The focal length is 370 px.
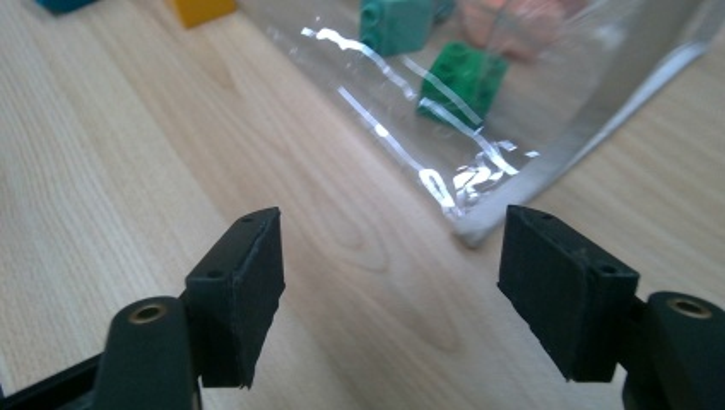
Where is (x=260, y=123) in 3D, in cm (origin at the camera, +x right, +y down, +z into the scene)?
(-4.7, -3.8, 17.4)

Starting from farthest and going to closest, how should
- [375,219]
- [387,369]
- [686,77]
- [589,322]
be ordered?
1. [686,77]
2. [375,219]
3. [387,369]
4. [589,322]

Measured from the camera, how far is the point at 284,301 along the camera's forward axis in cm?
13.2

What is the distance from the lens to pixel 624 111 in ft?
0.594

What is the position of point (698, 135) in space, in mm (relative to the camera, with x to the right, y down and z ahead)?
(165, -34, 181)

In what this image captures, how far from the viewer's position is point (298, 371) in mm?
121

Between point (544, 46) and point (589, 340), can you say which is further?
point (544, 46)

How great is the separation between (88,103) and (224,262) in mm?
161

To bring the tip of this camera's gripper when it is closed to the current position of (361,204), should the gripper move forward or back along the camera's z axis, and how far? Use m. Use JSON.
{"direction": "forward", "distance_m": 0.042}

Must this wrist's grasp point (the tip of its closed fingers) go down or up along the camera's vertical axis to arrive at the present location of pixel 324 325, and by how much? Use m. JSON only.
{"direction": "down", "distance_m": 0.035}

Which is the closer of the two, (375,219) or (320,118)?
(375,219)

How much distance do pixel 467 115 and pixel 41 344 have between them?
0.601 ft

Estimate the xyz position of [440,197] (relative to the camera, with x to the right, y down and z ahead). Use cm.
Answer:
(3.3, -0.3, 15.7)

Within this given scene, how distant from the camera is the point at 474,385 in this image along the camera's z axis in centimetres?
12.1

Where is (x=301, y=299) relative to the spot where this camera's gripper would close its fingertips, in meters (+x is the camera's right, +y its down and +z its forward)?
(-0.030, 0.027, 0.021)

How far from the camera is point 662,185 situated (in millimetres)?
165

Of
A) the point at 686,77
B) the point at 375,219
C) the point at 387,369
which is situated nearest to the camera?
the point at 387,369

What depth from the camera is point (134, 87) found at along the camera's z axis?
0.182 m

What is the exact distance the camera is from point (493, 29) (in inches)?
8.51

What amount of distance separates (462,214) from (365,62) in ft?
0.328

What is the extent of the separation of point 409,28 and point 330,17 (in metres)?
0.054

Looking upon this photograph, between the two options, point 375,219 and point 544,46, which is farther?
point 544,46

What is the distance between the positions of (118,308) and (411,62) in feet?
0.569

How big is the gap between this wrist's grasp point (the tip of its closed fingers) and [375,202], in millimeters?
43

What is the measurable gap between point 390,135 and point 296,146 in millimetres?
44

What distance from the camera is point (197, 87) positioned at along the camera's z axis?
7.24 inches

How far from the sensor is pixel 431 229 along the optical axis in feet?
0.490
